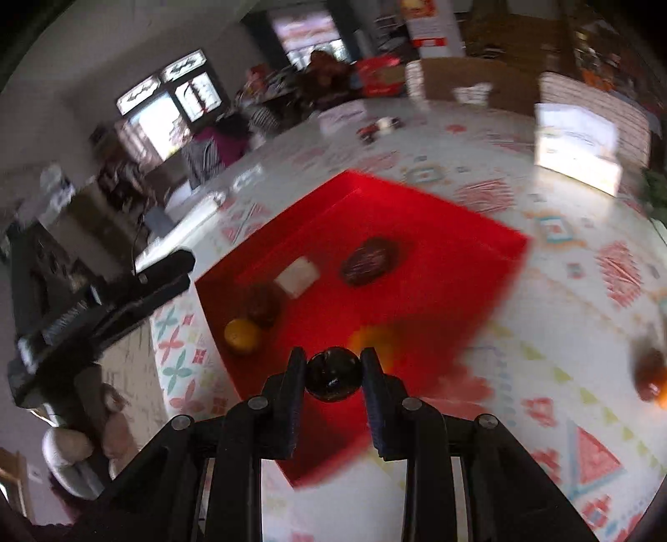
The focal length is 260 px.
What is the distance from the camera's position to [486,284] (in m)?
0.175

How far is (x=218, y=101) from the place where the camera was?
3.620m

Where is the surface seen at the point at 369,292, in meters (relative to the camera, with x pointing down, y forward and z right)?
(0.004, 0.210, 0.033)

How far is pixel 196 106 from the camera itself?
3.429 meters

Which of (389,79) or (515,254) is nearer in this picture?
(515,254)

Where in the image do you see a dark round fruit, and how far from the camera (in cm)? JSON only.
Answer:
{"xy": [334, 375], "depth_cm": 10.4}

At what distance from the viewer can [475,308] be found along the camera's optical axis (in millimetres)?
167

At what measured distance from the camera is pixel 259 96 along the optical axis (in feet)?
10.344

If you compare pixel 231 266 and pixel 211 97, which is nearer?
pixel 231 266

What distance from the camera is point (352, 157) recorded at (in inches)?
15.76

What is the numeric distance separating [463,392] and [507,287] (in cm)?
9.2

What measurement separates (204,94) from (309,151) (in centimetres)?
500.3

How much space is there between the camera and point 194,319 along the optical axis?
272mm

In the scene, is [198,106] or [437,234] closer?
[437,234]

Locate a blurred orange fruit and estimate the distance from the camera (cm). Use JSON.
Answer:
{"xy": [375, 338], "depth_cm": 15.3}

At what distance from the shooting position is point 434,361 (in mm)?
157

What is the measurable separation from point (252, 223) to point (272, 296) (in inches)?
7.36

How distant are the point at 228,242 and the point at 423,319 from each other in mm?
294

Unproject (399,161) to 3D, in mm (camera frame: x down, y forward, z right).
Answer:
(-190, 343, 106)
